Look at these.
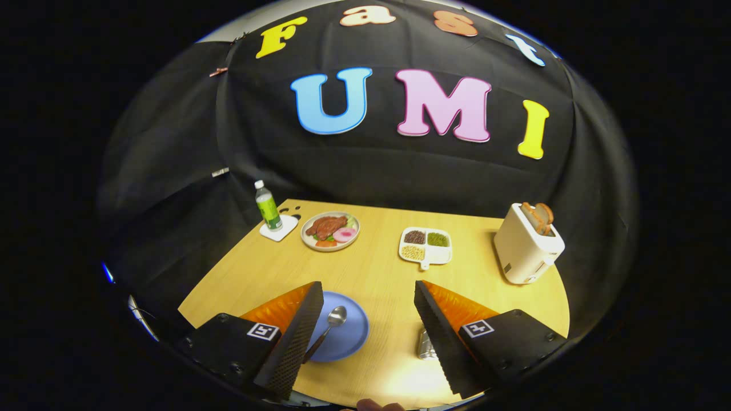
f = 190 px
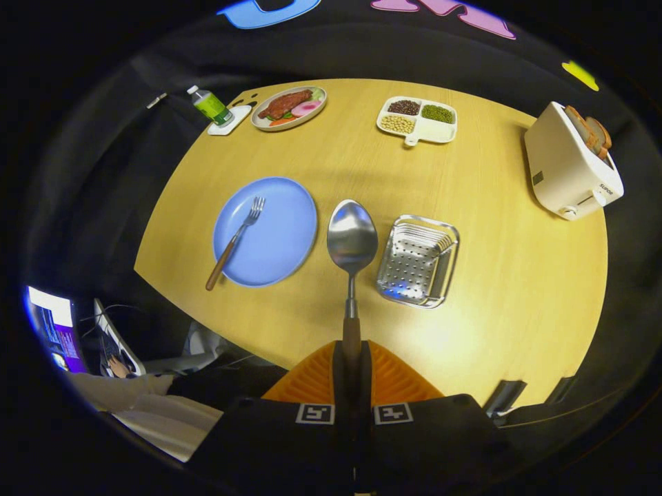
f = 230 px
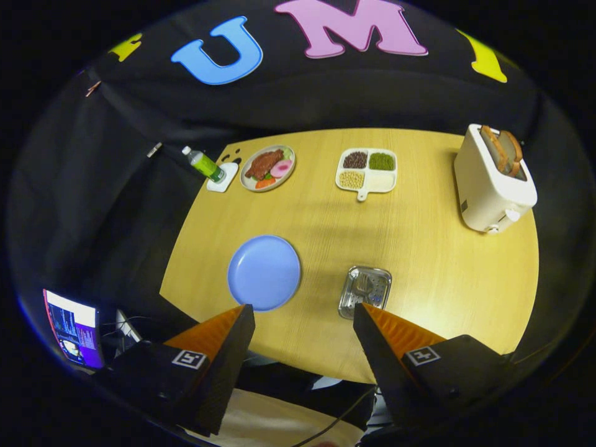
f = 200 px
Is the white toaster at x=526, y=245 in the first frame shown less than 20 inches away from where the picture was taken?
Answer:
yes
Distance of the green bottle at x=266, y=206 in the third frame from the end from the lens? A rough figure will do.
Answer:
about 23 inches
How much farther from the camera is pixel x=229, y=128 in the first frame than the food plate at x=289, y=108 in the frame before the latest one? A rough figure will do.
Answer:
9 inches
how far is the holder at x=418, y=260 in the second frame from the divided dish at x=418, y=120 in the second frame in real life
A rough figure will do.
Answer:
about 13 inches
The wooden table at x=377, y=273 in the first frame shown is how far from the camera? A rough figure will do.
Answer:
about 18 inches
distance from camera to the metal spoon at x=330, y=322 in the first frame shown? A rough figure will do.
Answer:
about 12 inches
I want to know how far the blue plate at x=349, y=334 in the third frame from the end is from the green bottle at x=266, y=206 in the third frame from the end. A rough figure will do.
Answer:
about 21 inches
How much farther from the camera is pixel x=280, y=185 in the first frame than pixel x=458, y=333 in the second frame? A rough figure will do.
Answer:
24 inches
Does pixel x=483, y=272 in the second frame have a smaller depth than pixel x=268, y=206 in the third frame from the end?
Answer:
yes
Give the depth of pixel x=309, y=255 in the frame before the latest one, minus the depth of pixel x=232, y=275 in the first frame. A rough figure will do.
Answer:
-3 inches
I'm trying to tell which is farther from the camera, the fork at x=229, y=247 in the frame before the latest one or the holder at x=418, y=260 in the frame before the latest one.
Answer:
the fork
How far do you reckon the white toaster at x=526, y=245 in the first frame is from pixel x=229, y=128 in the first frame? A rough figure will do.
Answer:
about 52 inches
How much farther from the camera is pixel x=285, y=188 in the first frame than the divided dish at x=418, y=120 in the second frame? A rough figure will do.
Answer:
21 inches
